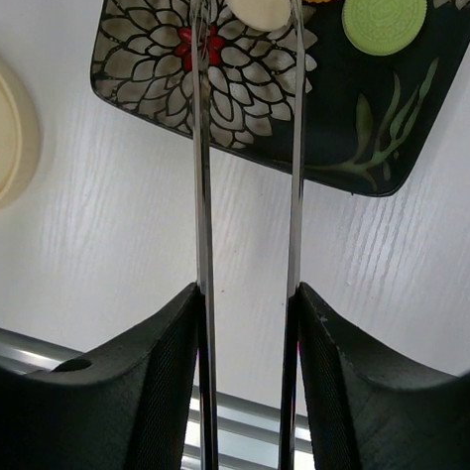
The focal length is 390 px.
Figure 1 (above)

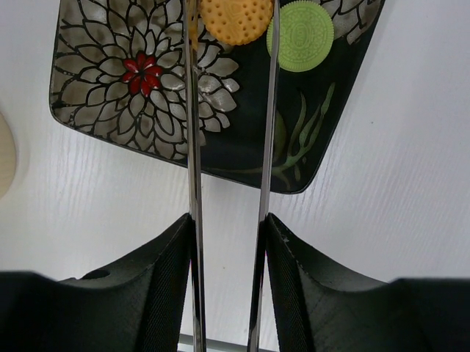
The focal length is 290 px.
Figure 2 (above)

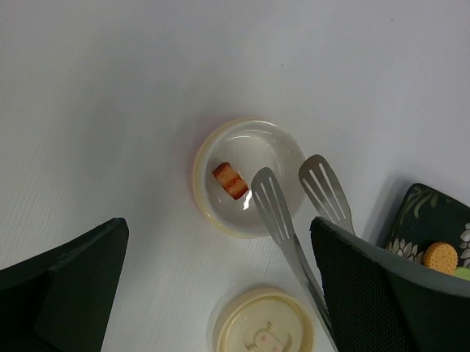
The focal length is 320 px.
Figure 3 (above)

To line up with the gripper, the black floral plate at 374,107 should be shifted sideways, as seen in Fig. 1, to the left.
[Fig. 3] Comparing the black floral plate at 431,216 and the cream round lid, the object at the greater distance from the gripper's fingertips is the black floral plate.
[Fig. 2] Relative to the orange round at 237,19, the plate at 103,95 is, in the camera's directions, 95 mm left, 46 mm down and 16 mm forward.
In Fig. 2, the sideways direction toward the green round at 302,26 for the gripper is right.
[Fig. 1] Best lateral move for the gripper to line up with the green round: right.
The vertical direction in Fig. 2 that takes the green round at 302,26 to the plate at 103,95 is down.
